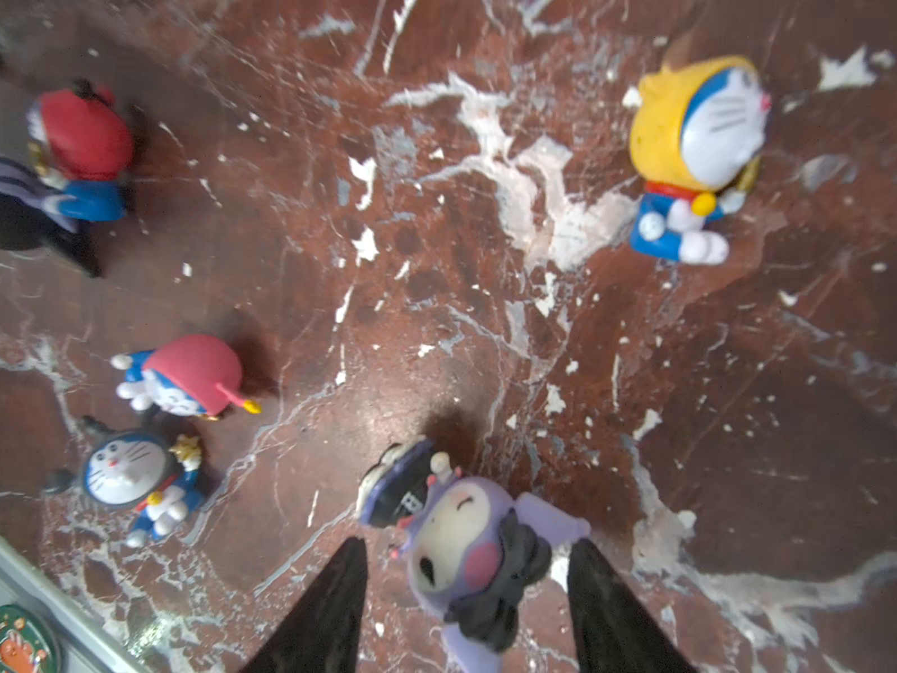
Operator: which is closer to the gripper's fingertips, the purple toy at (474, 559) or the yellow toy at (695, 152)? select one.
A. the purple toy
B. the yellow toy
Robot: A.
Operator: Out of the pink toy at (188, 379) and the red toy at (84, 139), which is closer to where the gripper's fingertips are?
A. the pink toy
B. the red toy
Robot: A.
